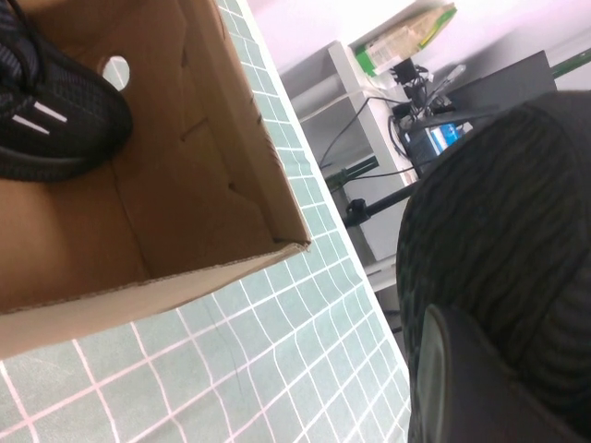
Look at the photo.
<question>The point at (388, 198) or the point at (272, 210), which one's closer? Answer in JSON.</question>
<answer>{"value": "point at (272, 210)"}</answer>
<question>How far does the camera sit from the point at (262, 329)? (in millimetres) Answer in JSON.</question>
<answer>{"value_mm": 472}</answer>
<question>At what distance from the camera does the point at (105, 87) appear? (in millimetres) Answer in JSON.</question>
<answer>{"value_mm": 353}</answer>
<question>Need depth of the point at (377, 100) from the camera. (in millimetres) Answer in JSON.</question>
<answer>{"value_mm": 1194}</answer>
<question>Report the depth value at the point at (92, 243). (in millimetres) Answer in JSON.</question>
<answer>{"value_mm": 354}</answer>
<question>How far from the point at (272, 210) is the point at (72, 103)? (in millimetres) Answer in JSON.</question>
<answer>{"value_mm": 129}</answer>
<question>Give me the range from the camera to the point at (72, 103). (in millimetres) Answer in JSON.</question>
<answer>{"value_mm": 315}</answer>
